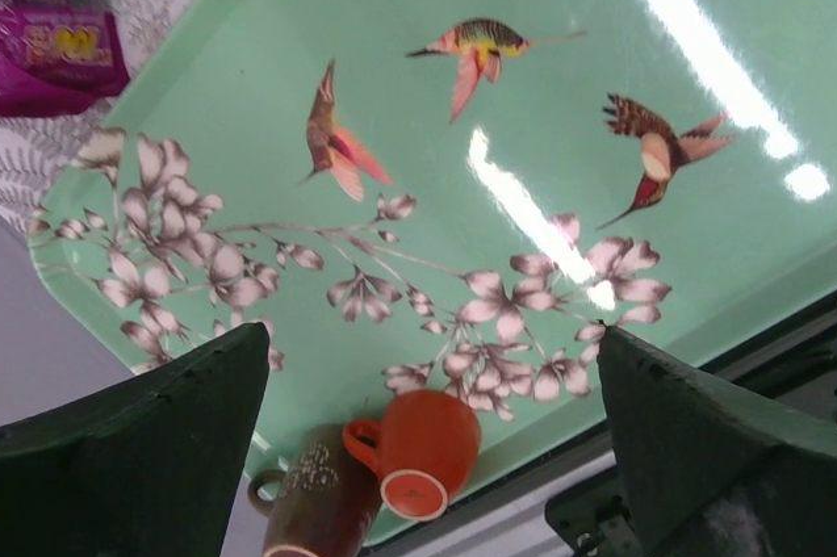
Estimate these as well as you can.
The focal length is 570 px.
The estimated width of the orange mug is 71 millimetres.
